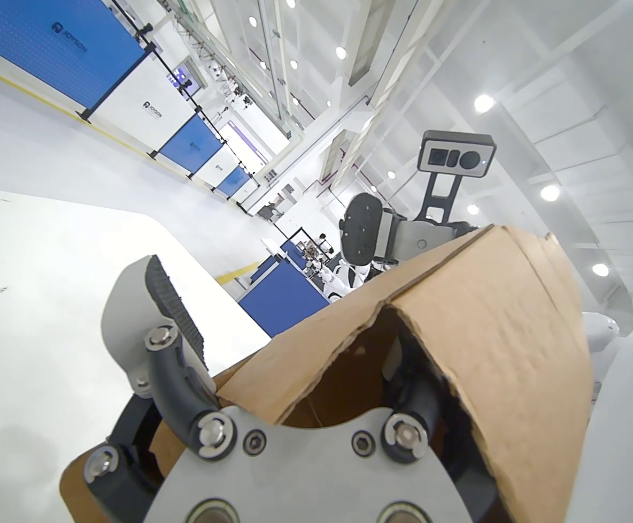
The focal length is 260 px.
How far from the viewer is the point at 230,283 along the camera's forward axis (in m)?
2.824

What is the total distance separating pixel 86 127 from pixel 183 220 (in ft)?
4.606

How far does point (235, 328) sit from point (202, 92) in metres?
6.739

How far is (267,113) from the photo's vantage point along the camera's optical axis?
20.002ft

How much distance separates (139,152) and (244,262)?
217.3 centimetres

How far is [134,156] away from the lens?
3212 millimetres

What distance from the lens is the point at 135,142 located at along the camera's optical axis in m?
3.486

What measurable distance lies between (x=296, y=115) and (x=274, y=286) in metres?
6.744

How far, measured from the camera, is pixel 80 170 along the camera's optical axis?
1.879m

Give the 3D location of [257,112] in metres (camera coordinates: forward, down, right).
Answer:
(6.034, -3.578, -1.401)

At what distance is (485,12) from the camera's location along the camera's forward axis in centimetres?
261.3

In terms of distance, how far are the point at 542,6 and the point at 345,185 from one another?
470.0cm

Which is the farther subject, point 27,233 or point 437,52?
point 437,52

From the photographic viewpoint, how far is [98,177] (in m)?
2.013

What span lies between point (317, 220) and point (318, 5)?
13.049 ft

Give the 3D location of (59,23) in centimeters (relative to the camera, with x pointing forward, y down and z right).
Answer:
(171.3, -190.4, -204.3)

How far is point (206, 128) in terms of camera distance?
4.179m

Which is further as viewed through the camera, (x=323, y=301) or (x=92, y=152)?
(x=92, y=152)

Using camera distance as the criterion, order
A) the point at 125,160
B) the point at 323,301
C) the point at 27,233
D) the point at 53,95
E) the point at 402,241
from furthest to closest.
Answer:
the point at 125,160 > the point at 53,95 > the point at 323,301 > the point at 27,233 > the point at 402,241

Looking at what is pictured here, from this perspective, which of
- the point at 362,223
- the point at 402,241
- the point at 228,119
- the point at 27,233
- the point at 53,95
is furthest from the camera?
the point at 228,119

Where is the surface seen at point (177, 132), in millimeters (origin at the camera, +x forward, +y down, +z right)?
(3827, -2000, -2157)

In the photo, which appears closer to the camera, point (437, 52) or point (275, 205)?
point (437, 52)

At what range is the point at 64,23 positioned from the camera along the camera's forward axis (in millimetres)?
1746
